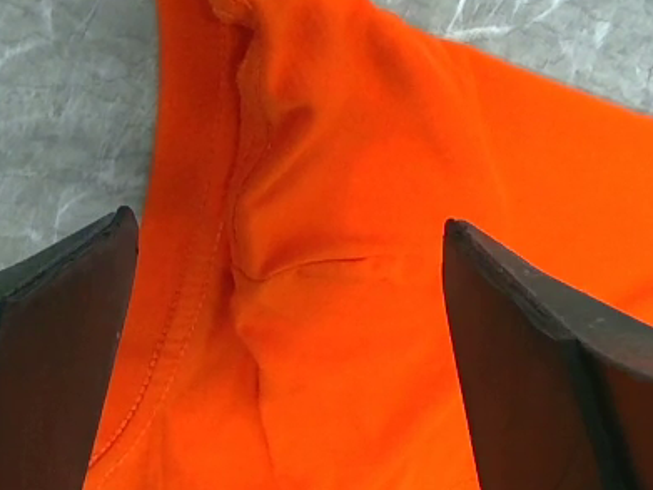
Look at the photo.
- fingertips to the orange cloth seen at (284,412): 0.13 m
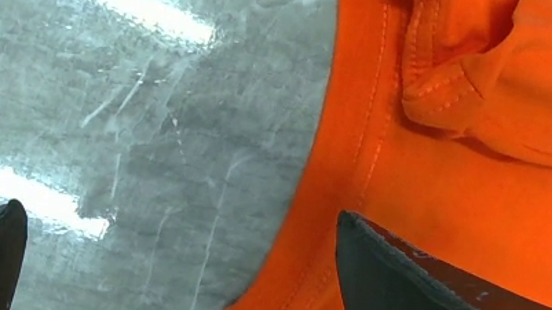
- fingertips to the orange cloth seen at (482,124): 0.14 m
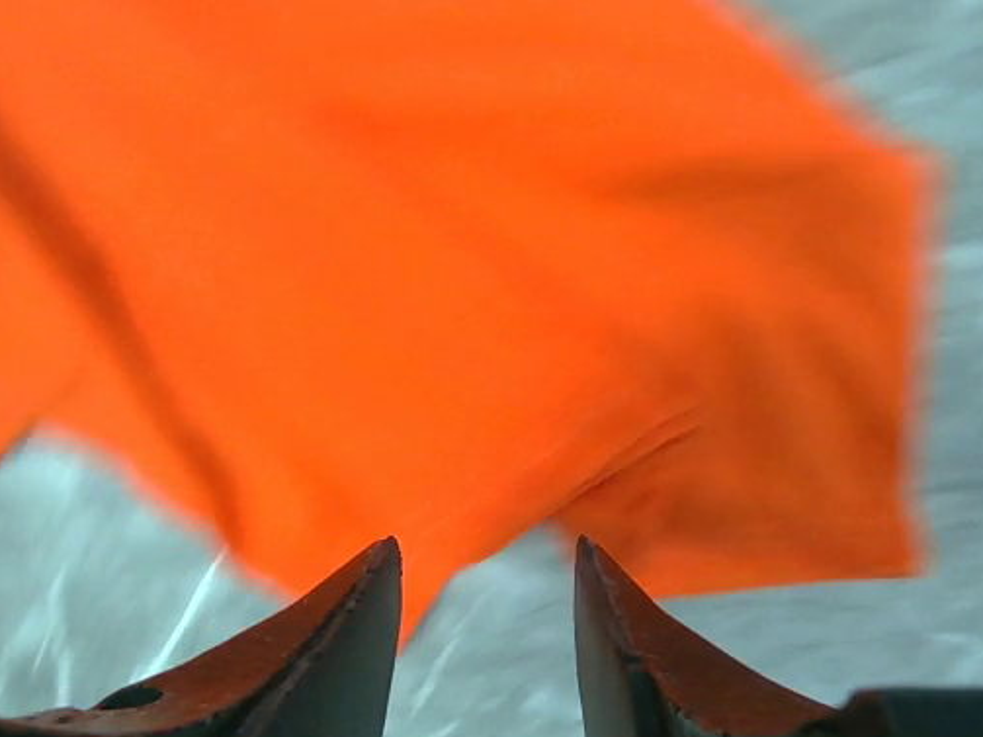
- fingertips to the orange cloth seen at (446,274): 0.09 m
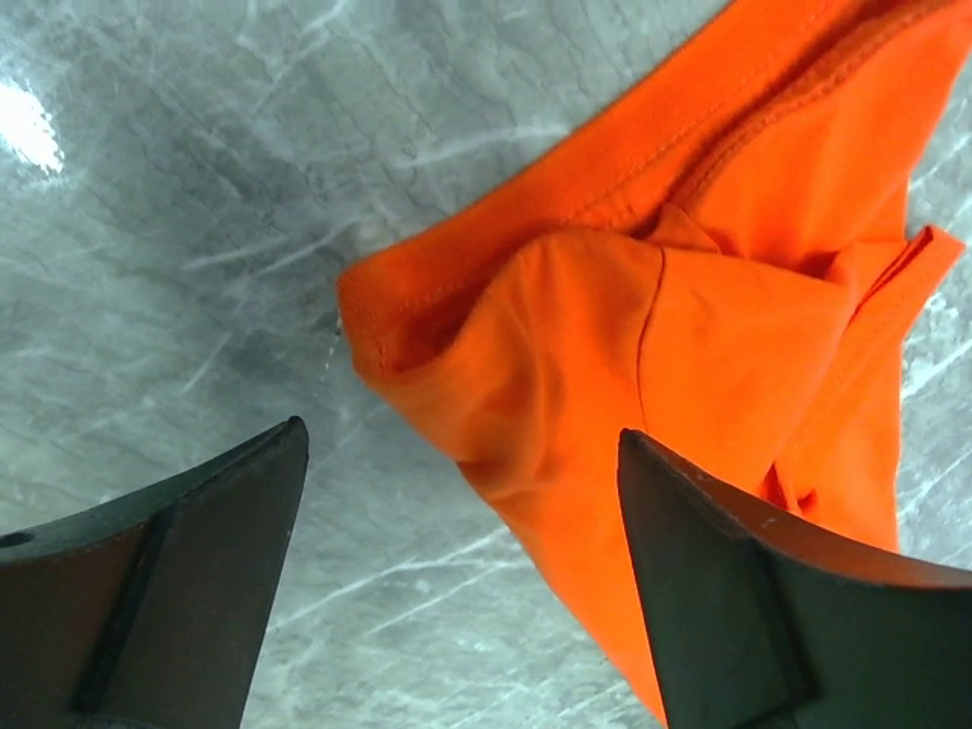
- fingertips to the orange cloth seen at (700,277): 0.08 m
